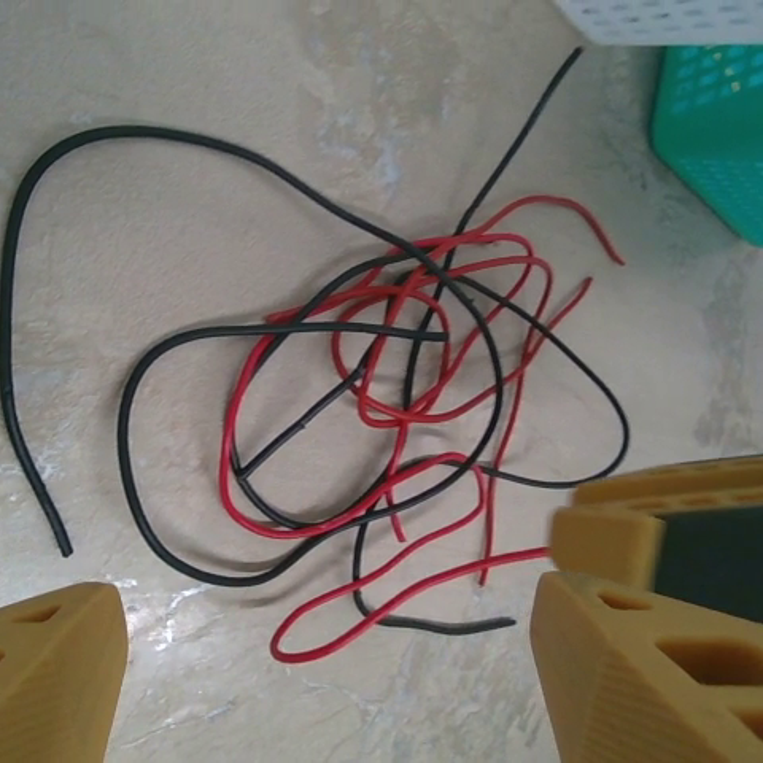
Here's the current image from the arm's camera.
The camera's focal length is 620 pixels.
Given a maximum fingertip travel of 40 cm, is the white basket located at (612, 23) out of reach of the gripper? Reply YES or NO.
NO
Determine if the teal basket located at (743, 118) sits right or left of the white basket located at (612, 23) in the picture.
Right
